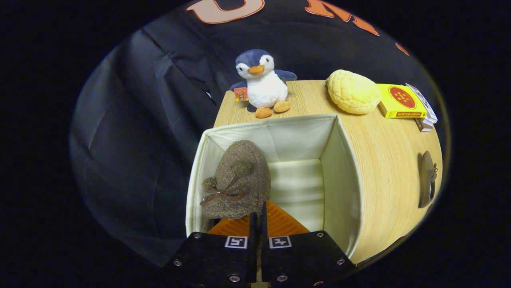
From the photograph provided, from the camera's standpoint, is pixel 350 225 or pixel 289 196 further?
pixel 289 196

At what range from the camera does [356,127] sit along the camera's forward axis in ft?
0.964

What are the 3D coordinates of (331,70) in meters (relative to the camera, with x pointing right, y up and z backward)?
(0.311, 0.392, -0.405)

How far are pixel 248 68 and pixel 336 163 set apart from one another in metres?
0.289

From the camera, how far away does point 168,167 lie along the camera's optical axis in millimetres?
553

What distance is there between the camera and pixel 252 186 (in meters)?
0.129

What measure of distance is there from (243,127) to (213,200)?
0.113m

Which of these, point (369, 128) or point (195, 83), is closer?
point (369, 128)

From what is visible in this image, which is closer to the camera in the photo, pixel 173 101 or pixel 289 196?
pixel 289 196

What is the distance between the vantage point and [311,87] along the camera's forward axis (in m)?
0.402

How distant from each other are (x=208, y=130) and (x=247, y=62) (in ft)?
0.694

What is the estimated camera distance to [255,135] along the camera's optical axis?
19.2cm

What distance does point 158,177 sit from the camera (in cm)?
47.8

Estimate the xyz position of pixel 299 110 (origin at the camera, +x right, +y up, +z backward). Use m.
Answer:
(0.122, 0.136, -0.370)

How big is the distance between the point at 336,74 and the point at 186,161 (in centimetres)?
84.8

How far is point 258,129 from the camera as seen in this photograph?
6.98 inches

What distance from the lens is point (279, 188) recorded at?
27.1 cm
